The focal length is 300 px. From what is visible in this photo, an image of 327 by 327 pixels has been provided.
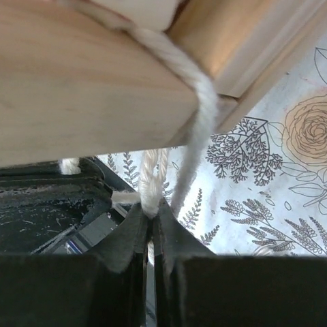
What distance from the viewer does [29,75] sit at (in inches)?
1.27

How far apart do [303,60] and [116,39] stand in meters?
0.144

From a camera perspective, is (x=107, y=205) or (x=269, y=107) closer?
(x=107, y=205)

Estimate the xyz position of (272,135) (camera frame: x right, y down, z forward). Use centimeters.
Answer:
(6.5, -1.7, 17.8)

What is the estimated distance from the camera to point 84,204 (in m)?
0.093

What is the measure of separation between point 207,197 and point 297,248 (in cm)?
6.4

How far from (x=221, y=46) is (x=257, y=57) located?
0.042ft

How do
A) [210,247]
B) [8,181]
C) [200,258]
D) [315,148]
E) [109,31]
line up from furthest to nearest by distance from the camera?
[210,247] → [315,148] → [8,181] → [109,31] → [200,258]

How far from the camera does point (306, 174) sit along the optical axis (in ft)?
0.559

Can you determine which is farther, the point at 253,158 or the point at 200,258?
the point at 253,158

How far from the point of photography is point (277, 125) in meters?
0.176

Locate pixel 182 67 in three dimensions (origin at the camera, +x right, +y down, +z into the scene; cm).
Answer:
(0.4, -2.0, 6.2)

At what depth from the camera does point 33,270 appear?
0.105 ft

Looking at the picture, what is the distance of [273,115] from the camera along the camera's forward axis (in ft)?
0.579

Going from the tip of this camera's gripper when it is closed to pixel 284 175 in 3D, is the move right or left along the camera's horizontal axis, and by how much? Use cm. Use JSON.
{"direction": "right", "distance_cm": 7.8}

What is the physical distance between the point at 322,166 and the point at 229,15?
13.2 centimetres

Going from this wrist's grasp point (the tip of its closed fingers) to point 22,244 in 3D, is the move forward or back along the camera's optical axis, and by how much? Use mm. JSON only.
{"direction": "back", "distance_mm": 52}

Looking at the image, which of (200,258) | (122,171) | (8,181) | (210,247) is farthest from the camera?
(122,171)

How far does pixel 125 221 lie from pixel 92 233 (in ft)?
0.615

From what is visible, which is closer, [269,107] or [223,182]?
[269,107]

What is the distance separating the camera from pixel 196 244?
3.37 inches

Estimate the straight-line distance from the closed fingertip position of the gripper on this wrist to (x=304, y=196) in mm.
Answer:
91

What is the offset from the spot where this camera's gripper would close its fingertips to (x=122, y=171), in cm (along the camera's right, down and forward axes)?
(-2.8, -1.3, 9.8)

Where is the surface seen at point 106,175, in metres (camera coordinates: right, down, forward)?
(-0.051, 0.011, 0.262)

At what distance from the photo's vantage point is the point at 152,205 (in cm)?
11.7

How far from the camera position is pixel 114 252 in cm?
7.8

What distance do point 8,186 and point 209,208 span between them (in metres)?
0.146
